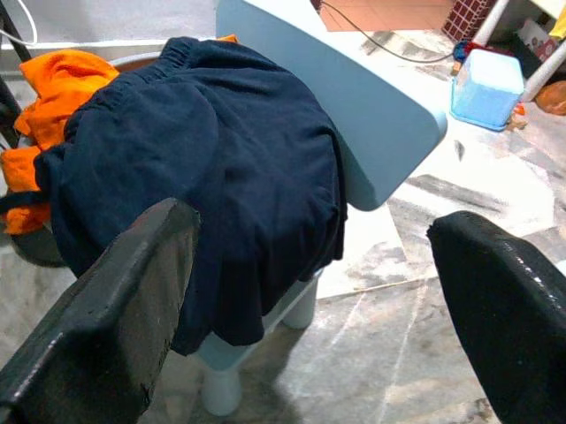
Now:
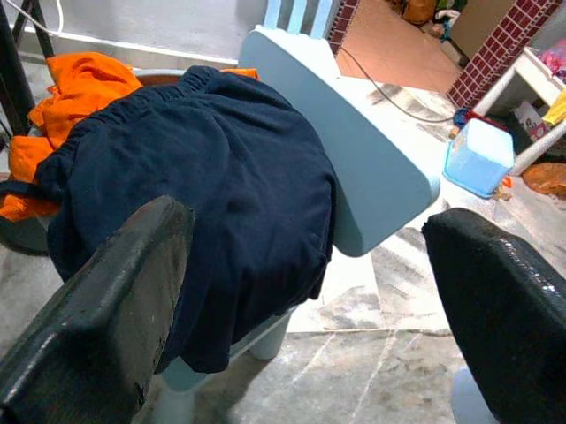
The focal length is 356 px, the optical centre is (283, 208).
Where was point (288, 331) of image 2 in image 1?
[319, 297]
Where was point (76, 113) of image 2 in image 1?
[61, 114]
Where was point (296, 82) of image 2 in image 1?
[278, 39]
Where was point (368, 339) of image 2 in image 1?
[399, 292]
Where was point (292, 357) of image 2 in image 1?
[327, 321]
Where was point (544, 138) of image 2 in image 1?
[553, 55]
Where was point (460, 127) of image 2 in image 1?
[461, 62]
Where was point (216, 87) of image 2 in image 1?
[197, 59]
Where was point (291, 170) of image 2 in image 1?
[288, 130]
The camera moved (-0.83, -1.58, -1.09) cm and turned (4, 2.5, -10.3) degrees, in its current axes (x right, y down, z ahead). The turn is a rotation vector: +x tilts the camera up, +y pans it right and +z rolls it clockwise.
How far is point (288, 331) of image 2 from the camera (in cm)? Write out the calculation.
Same point in image 1: (319, 297)
Lens distortion: small
Without the rotation = (319, 297) rotated by (-4, -2.5, 10.3) degrees = (285, 327)
Shift in y = 327 - 331 = -4 px, too small to triangulate
Estimated depth ≈ 93.6 cm
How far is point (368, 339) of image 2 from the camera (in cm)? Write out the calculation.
Same point in image 1: (399, 292)
Lens distortion: small
Without the rotation = (399, 292) rotated by (-4, -2.5, 10.3) degrees = (365, 336)
Shift in x = 365 - 368 = -3 px, too small to triangulate
Estimated depth ≈ 98.3 cm
